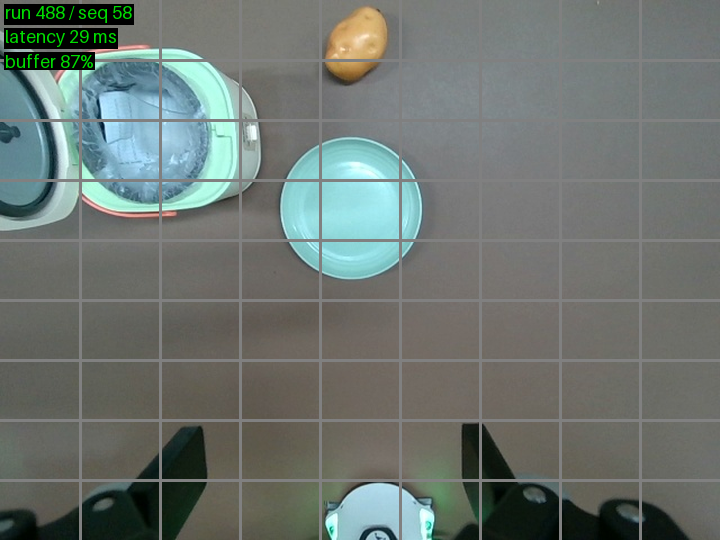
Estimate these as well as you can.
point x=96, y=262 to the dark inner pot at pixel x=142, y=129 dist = 31.8cm
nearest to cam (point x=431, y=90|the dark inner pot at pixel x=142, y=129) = the dark inner pot at pixel x=142, y=129
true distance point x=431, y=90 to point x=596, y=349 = 46.4cm
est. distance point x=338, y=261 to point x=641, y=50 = 49.9cm
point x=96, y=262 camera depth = 65.8cm
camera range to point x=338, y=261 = 63.9cm
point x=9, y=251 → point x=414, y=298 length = 62.4cm
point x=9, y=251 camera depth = 65.8cm
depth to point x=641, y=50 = 57.0cm
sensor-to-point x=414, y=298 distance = 65.9cm
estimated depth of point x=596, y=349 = 67.1cm
